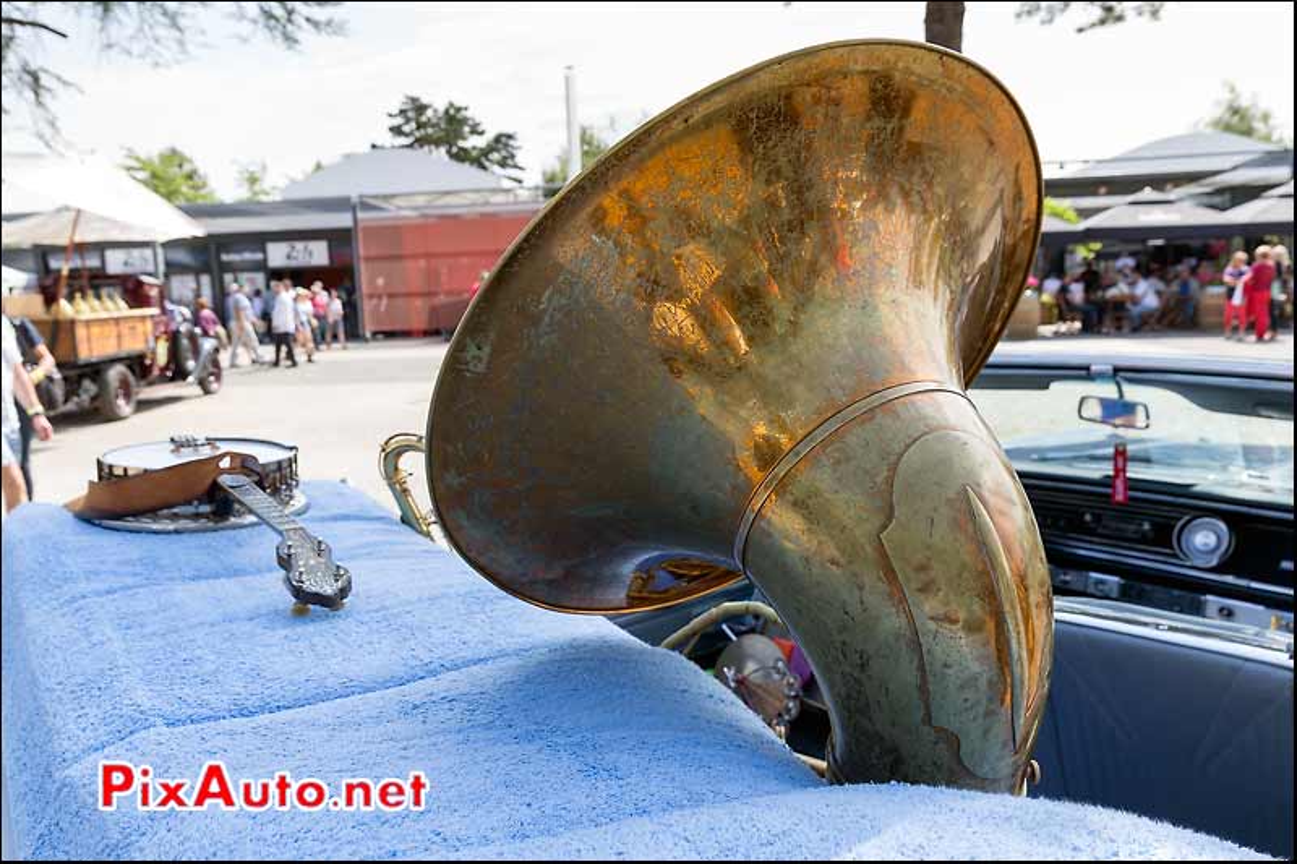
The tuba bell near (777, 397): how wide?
60.2 centimeters
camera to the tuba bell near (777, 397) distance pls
143.2 centimeters
